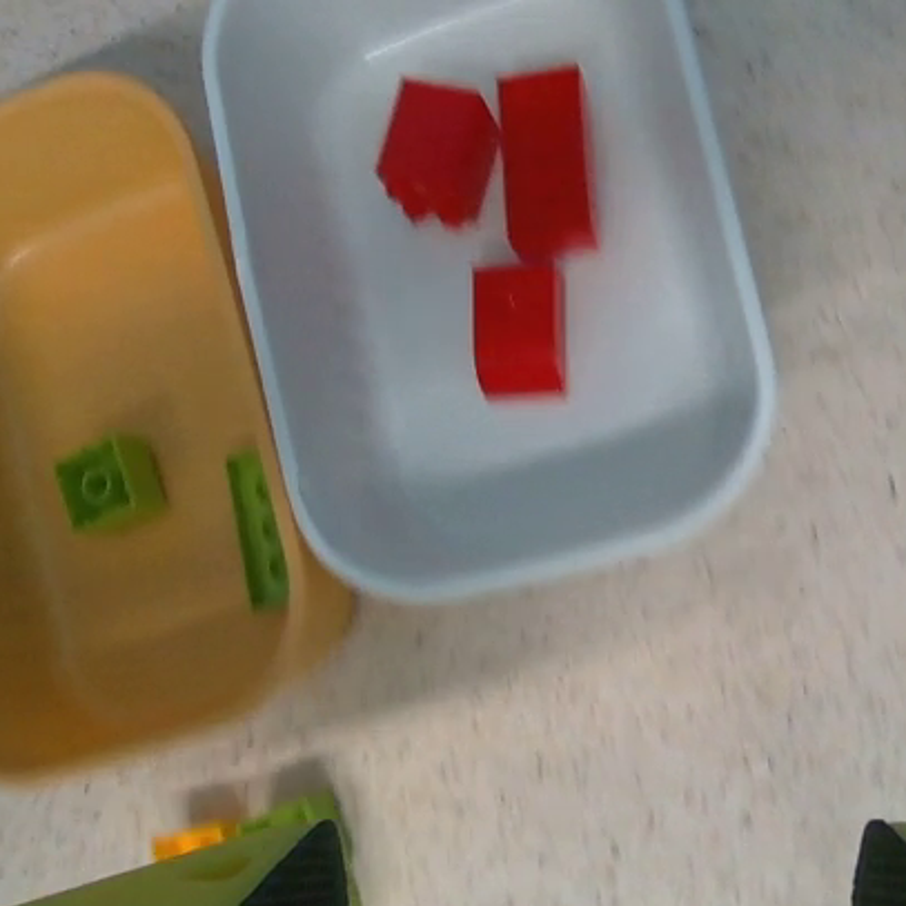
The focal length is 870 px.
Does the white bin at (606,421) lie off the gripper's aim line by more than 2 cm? yes
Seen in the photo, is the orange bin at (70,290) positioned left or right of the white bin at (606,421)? left
